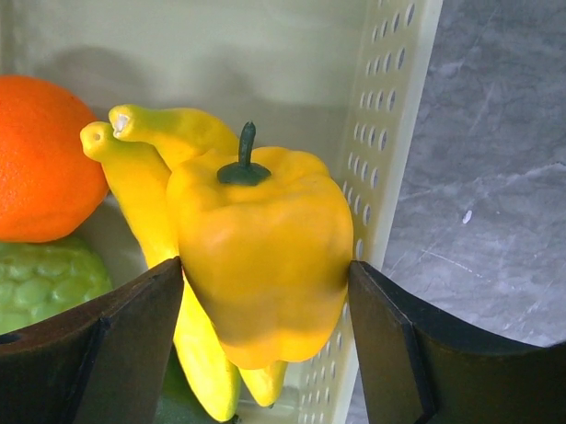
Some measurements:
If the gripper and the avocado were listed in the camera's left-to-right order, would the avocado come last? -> No
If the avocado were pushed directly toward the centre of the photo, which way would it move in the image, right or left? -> Right
